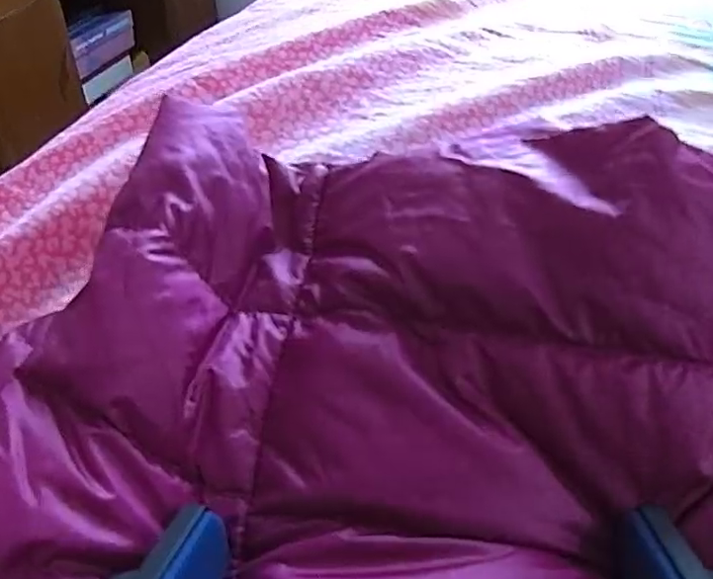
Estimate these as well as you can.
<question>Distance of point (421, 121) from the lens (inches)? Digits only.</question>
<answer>10.4</answer>
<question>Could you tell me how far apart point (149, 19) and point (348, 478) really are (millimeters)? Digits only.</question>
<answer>1857</answer>
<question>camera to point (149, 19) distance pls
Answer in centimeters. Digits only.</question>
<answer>163.3</answer>
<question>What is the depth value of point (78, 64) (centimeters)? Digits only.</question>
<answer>137.1</answer>
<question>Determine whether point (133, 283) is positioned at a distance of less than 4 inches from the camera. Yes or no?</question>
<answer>no</answer>
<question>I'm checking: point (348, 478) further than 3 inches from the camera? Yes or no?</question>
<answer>yes</answer>
